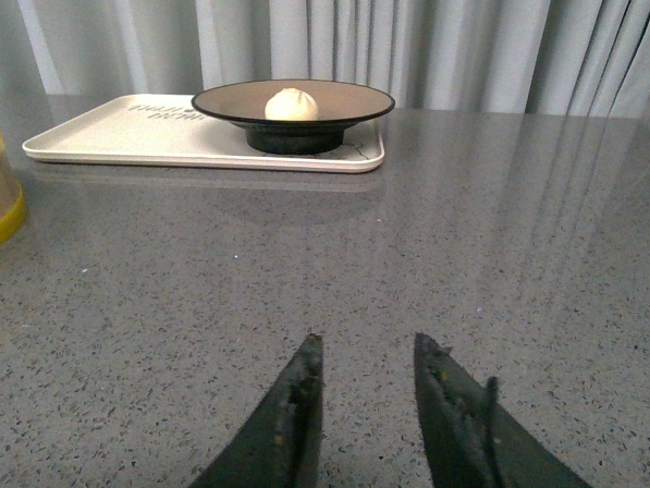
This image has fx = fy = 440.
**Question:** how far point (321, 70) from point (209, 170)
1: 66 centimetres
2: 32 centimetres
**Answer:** 2

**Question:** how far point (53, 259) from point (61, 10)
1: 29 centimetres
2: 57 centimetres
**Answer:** 2

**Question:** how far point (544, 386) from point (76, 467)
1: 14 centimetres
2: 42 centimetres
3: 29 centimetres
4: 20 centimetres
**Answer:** 4

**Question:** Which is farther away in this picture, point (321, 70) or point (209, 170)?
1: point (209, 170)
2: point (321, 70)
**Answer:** 2

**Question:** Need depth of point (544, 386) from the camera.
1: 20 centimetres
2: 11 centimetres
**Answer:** 1

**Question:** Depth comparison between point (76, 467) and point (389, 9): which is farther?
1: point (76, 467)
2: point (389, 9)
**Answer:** 2

